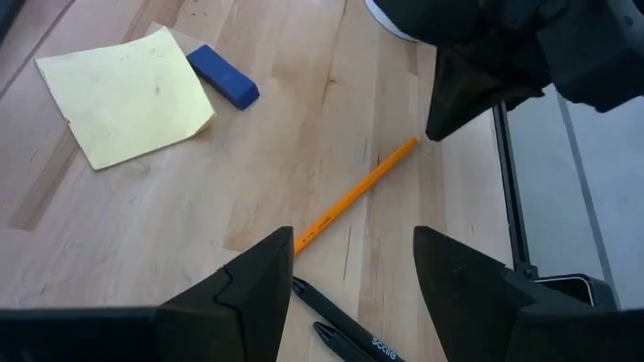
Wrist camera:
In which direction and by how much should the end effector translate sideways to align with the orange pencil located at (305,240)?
Left 0.9 inches
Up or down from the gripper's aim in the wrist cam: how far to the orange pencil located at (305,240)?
Down 1.9 inches
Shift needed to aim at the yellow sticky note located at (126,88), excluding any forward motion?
Left 5.2 inches; up 1.7 inches
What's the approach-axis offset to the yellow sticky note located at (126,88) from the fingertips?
4.2 inches
